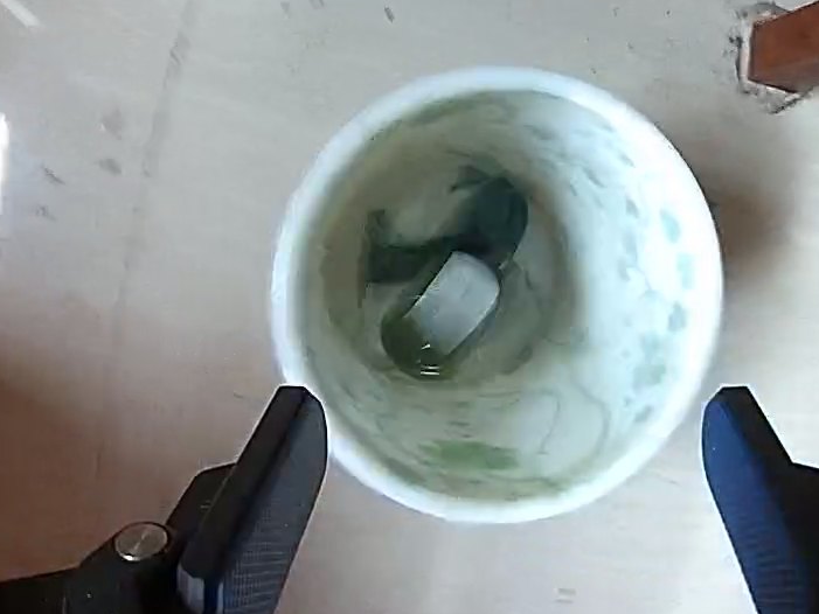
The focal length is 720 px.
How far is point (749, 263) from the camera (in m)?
0.500
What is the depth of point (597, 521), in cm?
46.5
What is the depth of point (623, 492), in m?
0.470
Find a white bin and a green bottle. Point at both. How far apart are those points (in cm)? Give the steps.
White bin: pixel (696, 216), depth ≈ 29.3 cm
Green bottle: pixel (445, 304), depth ≈ 40.4 cm
Offset in the image plane ≈ 12.5 cm
Depth offset = 40.4 - 29.3 = 11.1 cm
Straight-line distance = √(offset in the image plane² + depth offset²) = √(12.5² + 11.1²) = 16.7 cm
